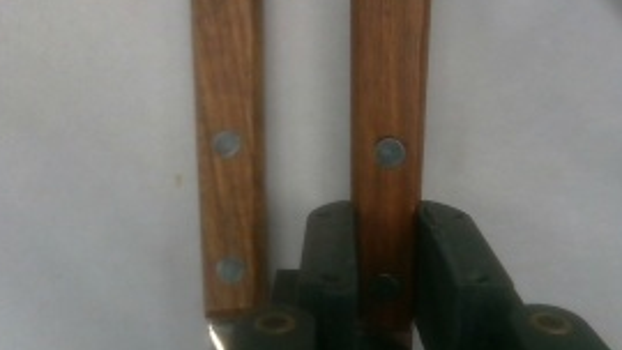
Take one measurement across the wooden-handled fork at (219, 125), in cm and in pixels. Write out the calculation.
Real size ~ 1.4 cm
Endpoints: (196, 126), (261, 125)
Size in pixels = sqrt((261 - 196)**2 + (126 - 125)**2) = 65 px
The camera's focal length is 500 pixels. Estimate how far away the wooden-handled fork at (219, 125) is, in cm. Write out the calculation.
Distance from the camera = focal length * real size / size in pixels = 500 * 1.4 / 65 = 10.8 cm
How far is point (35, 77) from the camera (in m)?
0.120
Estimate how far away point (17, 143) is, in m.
0.121
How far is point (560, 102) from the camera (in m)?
0.121
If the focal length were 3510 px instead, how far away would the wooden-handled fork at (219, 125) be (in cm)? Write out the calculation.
Distance from the camera = focal length * real size / size in pixels = 3510 * 1.4 / 65 = 75.6 cm
